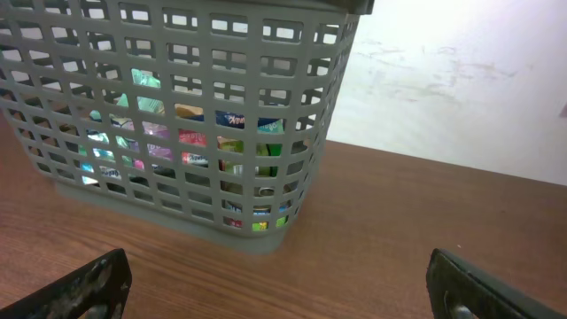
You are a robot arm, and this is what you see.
Input: When you look at this picture and think about how far things are from the camera, which would you say is nearer, pixel [207, 41] or pixel [482, 291]? Reply in plain English.
Output: It looks like pixel [482, 291] is nearer.
Input: How much distance separates the camera from pixel [277, 274] in centimetres? Reply in plain English.
Output: Roughly 31 cm from the viewpoint.
Input: camera to pixel [451, 291] distance pls
Report lengths in centimetres. Reply in plain English.
Output: Roughly 8 cm.
Input: Checking: how far is pixel [207, 41] from pixel [451, 291] in centimetres? Reply in plain English.
Output: About 19 cm apart.
